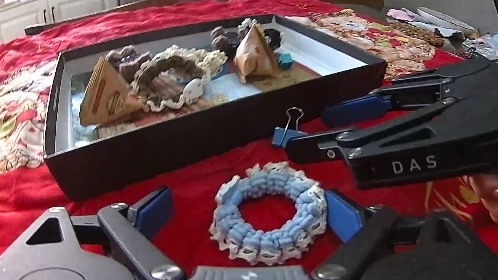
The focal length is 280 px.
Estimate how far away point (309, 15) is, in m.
0.575
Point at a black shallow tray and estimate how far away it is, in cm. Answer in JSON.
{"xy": [112, 162], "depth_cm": 16.4}
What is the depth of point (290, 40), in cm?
40.6
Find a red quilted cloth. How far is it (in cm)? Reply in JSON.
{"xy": [21, 193], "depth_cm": 15.7}
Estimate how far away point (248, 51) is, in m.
0.283
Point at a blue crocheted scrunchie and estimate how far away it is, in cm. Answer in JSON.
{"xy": [273, 247], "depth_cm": 13.1}
